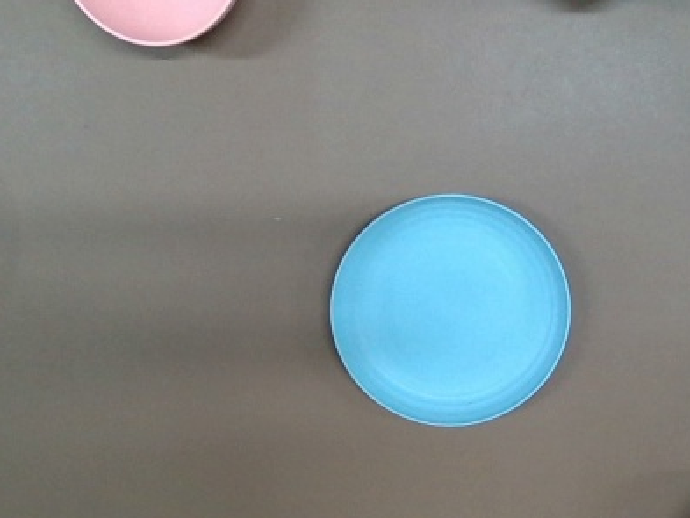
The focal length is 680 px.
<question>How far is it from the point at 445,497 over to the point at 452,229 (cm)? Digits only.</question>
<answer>25.0</answer>
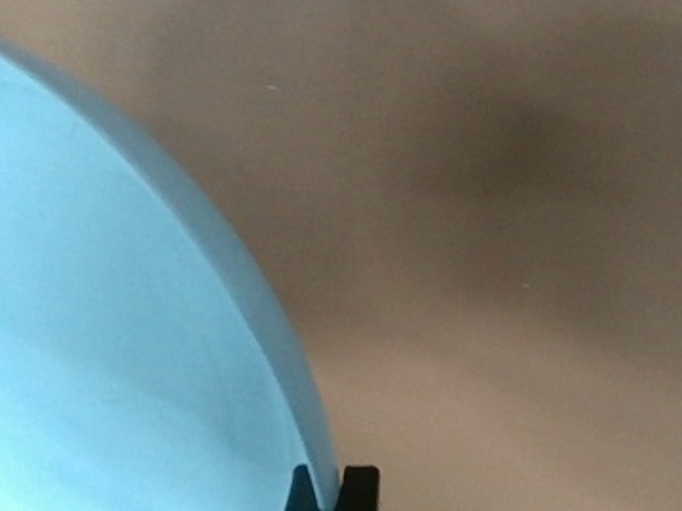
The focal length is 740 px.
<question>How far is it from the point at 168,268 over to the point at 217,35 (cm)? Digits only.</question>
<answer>18.3</answer>
